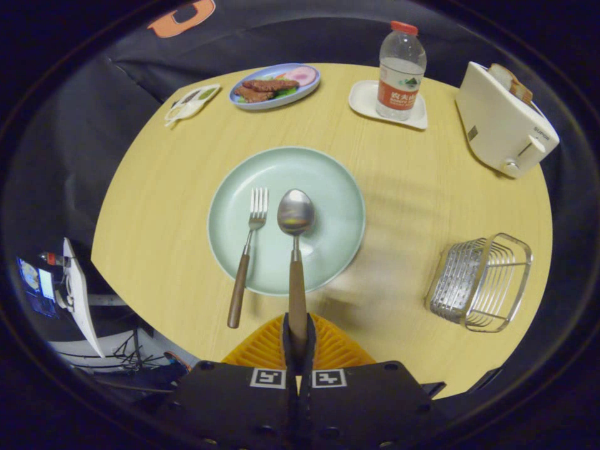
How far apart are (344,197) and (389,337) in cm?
20.3

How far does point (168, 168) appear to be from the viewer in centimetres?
34.2

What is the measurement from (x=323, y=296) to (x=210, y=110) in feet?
1.66

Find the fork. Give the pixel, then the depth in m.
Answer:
[247,255], 0.222 m

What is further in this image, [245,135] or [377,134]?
[245,135]

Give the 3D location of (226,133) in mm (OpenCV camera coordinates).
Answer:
(-142, -204, 333)

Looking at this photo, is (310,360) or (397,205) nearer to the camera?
(310,360)

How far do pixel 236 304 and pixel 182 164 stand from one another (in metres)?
0.33

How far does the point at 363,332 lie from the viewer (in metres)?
0.19

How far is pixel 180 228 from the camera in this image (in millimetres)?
287

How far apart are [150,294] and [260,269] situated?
0.24m

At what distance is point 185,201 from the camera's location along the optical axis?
301 mm

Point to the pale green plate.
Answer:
(334,188)

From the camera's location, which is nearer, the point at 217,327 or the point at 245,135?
the point at 217,327

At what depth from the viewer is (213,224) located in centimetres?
25.1

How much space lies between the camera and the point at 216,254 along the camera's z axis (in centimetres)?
23.5

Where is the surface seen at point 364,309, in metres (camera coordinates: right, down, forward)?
(0.074, 0.110, 0.203)

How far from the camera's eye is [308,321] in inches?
4.66

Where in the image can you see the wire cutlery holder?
[481, 281]

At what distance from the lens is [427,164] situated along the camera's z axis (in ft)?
0.77
